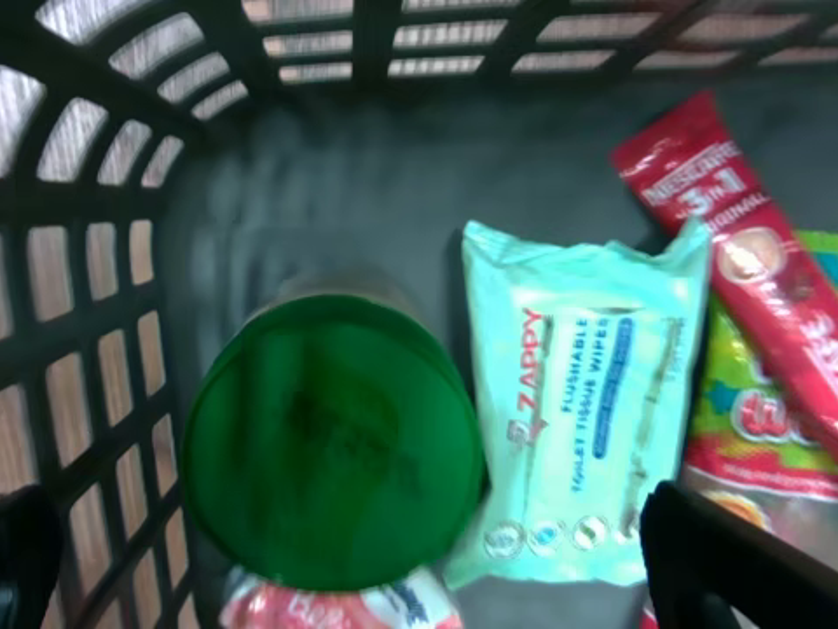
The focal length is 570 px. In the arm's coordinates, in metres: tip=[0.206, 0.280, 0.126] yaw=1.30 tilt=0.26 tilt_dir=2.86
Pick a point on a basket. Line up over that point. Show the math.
Basket: at (86, 163)
Going straight down, the gripper lands at: (349, 438)
Gap right in the image ≈ -0.065 m
Gap up in the image ≈ 0.061 m
Image right, in the arm's axes = (cos(yaw), sin(yaw)) = (cos(1.30), sin(1.30)) = (0.267, 0.964)
Image up, in the arm's axes = (-sin(yaw), cos(yaw)) = (-0.964, 0.267)
Move = gap right × image right + gap up × image up = -0.065 × (0.267, 0.964) + 0.061 × (-0.964, 0.267) = (-0.076, -0.046) m
New position = tip + move = (0.206, 0.280) + (-0.076, -0.046) = (0.130, 0.234) m
Distance to move = √((-0.076)² + (-0.046)²) = 0.089 m
Lined up before the move (within 0.02 m)? 0.089 ≥ 0.02, so no
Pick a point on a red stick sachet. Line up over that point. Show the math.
Red stick sachet: at (685, 168)
Going straight down, the gripper lands at: (349, 438)
Gap right in the image ≈ 0.110 m
Gap up in the image ≈ 0.064 m
Image right, in the arm's axes = (cos(yaw), sin(yaw)) = (cos(1.30), sin(1.30)) = (0.267, 0.964)
Image up, in the arm's axes = (-sin(yaw), cos(yaw)) = (-0.964, 0.267)
Move = gap right × image right + gap up × image up = 0.110 × (0.267, 0.964) + 0.064 × (-0.964, 0.267) = (-0.032, 0.123) m
New position = tip + move = (0.206, 0.280) + (-0.032, 0.123) = (0.174, 0.403) m
Distance to move = √((-0.032)² + 0.123²) = 0.127 m
Lined up before the move (within 0.02 m)? 0.127 ≥ 0.02, so no
